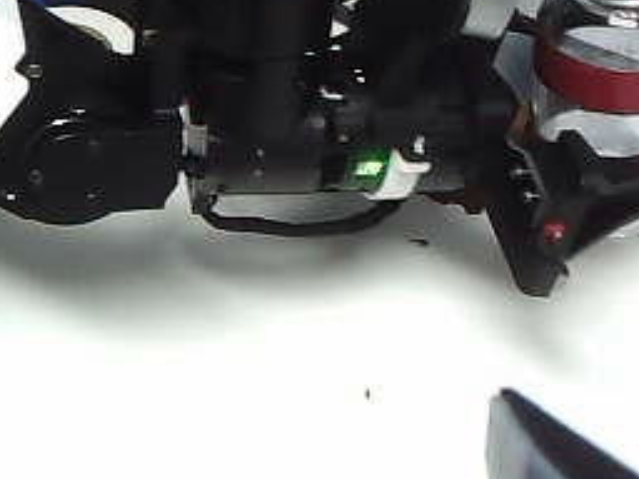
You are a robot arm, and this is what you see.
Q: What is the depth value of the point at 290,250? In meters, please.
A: 0.586 metres.
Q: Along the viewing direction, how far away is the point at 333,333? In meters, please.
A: 0.542 metres.
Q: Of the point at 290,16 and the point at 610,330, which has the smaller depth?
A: The point at 290,16.
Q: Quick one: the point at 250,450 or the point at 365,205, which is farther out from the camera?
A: The point at 365,205.
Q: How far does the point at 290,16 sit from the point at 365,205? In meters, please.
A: 0.191 metres.
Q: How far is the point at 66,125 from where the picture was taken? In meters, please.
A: 0.409 metres.
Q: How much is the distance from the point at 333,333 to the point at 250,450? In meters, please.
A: 0.073 metres.
